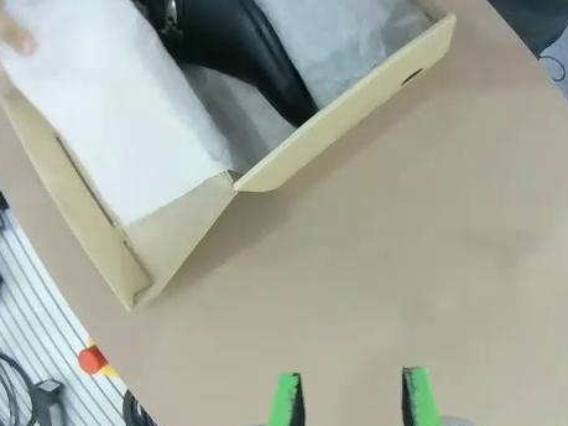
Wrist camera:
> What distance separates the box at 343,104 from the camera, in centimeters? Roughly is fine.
The camera is 32 centimeters from the box at 343,104.
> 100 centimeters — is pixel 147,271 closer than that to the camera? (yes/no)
Yes
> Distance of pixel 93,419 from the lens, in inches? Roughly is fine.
Around 27 inches.
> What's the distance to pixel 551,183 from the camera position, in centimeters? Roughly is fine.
Around 38 centimeters.
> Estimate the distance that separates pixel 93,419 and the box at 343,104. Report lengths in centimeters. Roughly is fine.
Straight line: 68 centimeters.
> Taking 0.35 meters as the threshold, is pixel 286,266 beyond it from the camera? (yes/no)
Yes
